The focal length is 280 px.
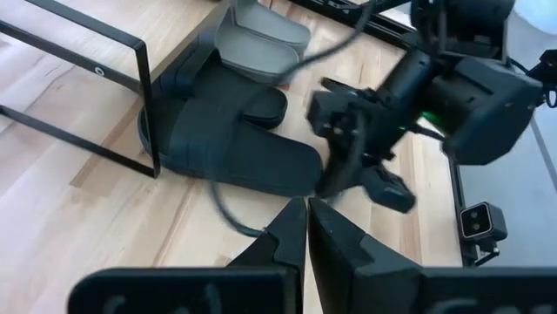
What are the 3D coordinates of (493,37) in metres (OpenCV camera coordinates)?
(0.209, -0.120, 0.274)

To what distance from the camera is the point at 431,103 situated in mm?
272

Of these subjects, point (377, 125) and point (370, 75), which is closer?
point (377, 125)

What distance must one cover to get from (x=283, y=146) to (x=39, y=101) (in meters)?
0.340

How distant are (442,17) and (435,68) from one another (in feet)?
0.154

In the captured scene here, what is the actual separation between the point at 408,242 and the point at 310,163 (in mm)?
211

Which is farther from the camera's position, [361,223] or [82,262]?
[361,223]

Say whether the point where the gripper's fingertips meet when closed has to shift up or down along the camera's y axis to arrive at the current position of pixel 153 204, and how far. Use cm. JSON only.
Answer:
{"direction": "down", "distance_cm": 3.7}

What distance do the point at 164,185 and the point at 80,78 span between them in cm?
22.2

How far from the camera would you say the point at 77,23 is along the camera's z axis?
9.36 inches

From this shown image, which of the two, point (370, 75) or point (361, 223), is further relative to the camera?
point (370, 75)

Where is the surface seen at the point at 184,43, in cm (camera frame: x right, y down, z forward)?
(-10.7, -12.9, 31.2)

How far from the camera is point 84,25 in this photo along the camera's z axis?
23.5 centimetres

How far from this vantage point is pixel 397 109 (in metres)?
0.279

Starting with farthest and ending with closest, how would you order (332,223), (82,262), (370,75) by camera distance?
(370,75)
(82,262)
(332,223)

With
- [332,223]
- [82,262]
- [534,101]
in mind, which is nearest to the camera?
[332,223]

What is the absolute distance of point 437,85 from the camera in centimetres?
26.8

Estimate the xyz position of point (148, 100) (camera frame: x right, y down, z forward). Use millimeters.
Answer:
(-127, -57, 270)

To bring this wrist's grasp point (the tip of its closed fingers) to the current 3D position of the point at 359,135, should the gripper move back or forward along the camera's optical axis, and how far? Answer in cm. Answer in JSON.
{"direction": "forward", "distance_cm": 19.1}

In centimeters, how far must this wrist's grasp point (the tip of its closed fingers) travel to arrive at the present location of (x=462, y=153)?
21.4

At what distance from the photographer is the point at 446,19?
0.269 meters

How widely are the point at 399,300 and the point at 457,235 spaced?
543 millimetres

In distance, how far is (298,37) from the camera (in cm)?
58.3

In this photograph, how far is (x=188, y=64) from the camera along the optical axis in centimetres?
39.8

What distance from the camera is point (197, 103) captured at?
39.6cm

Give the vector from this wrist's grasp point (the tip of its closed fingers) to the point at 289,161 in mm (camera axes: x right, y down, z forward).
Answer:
(2, -16, 296)

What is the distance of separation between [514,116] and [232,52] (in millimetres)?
407
